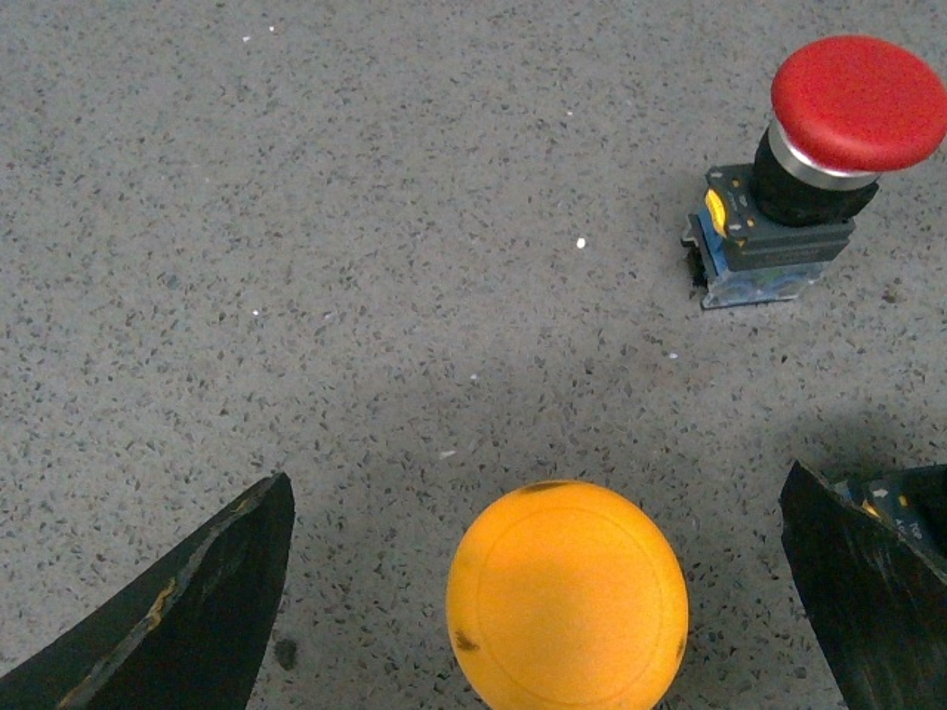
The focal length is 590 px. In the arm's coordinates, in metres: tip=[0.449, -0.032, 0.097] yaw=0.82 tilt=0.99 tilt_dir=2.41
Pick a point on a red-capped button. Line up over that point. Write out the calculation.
Red-capped button: pixel (860, 104)
Spot straight below the gripper: (524, 487)
Offset right in the picture ~ 0.080 m
Offset up in the picture ~ 0.087 m
Picture right, in the arm's axes = (cos(yaw), sin(yaw)) = (cos(0.82), sin(0.82)) = (0.682, 0.731)
Picture up, in the arm's axes = (-sin(yaw), cos(yaw)) = (-0.731, 0.682)
Move = offset right * picture right + offset up * picture up = 0.080 * (0.682, 0.731) + 0.087 * (-0.731, 0.682) = (-0.009, 0.118) m
Target = tip + move = (0.449, -0.032) + (-0.009, 0.118) = (0.440, 0.086) m
Length of the move = sqrt((-0.009)**2 + 0.118**2) = 0.118 m
Lined up before moving (within 0.02 m)? 0.118 >= 0.02, so no
